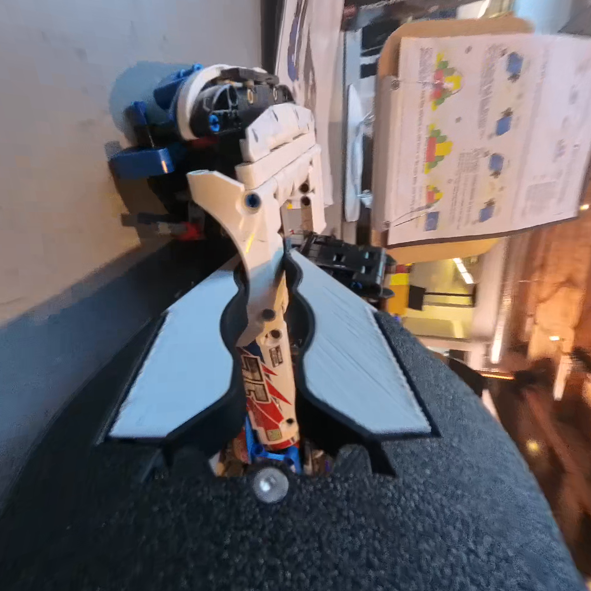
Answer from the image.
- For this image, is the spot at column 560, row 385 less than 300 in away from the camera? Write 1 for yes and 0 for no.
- 1
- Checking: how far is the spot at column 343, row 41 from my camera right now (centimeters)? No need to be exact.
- 44 cm or so.
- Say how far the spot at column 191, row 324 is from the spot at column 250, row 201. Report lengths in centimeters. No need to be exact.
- It's about 5 cm.
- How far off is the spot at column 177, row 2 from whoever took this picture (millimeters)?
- Estimated at 131 mm.
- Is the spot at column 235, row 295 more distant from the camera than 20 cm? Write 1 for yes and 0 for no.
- 0
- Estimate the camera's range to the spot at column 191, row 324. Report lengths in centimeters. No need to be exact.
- 9 cm.
